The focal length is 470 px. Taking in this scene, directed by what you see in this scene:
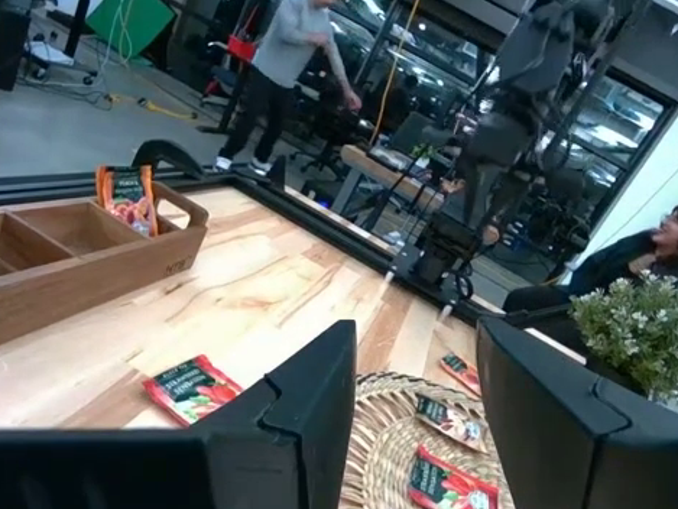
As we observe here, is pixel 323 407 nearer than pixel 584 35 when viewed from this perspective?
Yes

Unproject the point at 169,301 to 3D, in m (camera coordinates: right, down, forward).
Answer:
(-0.152, 0.043, 0.436)

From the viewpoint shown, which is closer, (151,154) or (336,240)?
(151,154)

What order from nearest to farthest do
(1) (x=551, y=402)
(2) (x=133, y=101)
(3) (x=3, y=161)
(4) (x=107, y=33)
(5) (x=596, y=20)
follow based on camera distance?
(1) (x=551, y=402)
(5) (x=596, y=20)
(3) (x=3, y=161)
(4) (x=107, y=33)
(2) (x=133, y=101)

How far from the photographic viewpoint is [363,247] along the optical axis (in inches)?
31.68

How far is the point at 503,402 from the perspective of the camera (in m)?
0.09

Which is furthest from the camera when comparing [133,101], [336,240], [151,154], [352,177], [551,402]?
[133,101]

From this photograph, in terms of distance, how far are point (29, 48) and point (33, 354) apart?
4019mm

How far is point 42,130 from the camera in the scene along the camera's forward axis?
2.83 meters

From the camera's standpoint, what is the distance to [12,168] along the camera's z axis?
90.52 inches

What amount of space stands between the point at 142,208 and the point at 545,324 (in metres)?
0.62

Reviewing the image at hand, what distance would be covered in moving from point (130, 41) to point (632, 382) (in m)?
4.15

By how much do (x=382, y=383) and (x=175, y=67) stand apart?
14.482 feet

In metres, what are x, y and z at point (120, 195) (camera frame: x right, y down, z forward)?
(-0.199, -0.053, 0.445)

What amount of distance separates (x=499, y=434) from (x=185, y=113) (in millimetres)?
4669

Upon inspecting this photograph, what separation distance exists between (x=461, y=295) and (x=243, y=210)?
0.38 metres

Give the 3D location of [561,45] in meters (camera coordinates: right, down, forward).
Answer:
(0.214, -0.201, 0.435)

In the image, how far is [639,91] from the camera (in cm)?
326.7

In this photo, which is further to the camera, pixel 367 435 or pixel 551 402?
pixel 367 435

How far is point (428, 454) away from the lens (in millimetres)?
392

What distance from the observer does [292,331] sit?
48.4cm

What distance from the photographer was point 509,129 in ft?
1.59

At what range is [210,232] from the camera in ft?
1.99
